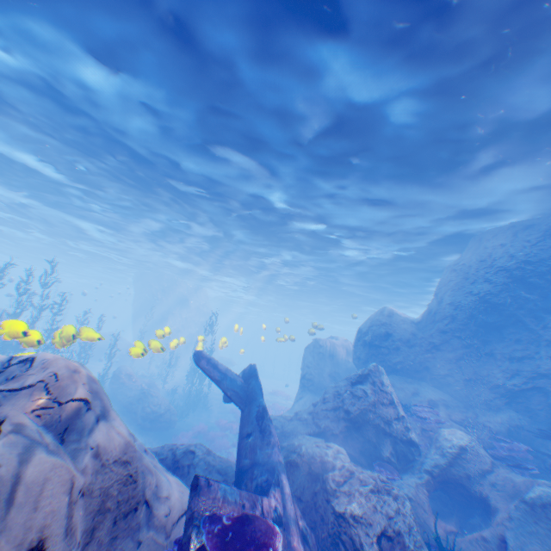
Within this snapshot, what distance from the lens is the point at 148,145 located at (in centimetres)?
1242

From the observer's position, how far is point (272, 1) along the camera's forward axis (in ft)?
21.3

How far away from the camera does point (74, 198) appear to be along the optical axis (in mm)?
19422

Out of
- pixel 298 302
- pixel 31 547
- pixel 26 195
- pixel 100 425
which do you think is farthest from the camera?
pixel 298 302

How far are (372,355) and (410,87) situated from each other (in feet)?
41.6

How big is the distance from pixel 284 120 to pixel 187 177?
6770 millimetres

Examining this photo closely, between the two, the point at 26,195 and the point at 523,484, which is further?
the point at 26,195

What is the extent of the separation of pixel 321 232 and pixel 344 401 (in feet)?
34.9

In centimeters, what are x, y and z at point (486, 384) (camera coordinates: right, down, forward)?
(928, 478, 1210)

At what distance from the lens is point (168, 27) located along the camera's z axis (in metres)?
7.46

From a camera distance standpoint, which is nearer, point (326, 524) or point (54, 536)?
point (54, 536)

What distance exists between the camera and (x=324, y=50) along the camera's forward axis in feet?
24.0

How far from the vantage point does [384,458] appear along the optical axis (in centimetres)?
916

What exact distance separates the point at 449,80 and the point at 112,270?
4805cm

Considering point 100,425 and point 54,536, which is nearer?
point 54,536

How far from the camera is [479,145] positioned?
934cm

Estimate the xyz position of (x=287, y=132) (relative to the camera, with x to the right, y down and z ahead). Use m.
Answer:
(0.43, -5.33, 10.24)

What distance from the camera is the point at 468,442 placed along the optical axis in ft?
30.5

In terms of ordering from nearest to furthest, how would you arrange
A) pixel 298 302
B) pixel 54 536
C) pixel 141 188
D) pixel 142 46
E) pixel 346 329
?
pixel 54 536 < pixel 142 46 < pixel 141 188 < pixel 298 302 < pixel 346 329

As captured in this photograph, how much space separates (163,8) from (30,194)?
19.9 metres

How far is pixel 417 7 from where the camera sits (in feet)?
20.1

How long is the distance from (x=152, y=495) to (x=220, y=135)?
37.1ft

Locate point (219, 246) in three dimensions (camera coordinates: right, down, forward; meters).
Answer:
(-4.81, -2.50, 23.86)
